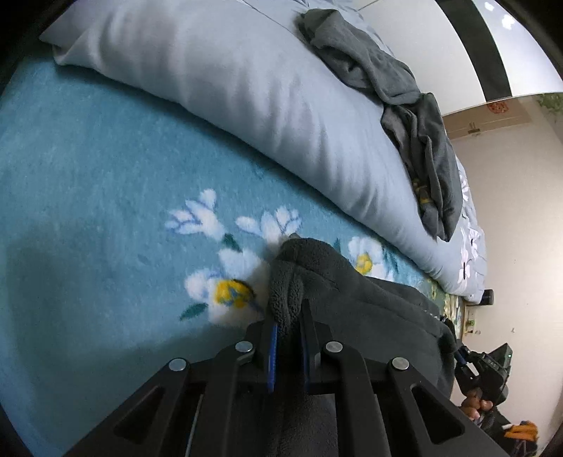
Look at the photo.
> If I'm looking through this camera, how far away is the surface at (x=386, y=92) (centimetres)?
22.4 centimetres.
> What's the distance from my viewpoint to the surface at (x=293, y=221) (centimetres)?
17.9 centimetres.
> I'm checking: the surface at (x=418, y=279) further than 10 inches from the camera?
Yep.
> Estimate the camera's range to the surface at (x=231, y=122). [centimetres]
14.1 centimetres.
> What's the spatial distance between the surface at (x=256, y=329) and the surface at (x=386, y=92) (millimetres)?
321 millimetres.
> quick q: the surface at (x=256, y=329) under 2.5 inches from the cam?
Nope.
